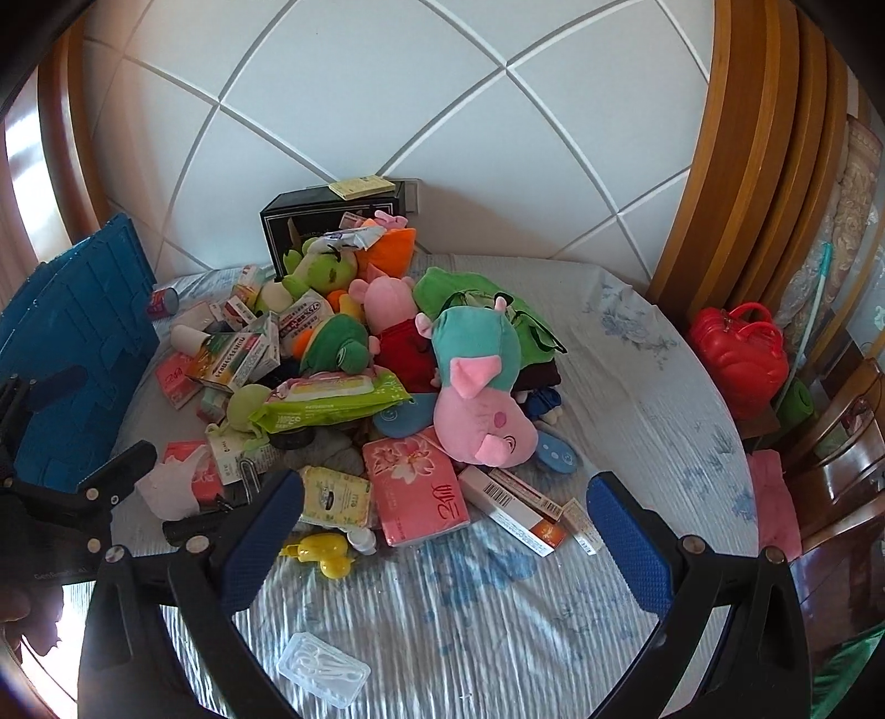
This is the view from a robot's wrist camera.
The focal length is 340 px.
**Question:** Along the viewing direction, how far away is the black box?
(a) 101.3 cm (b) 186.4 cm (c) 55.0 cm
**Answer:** c

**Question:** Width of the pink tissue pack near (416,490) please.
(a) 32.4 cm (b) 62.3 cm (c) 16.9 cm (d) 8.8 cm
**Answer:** d

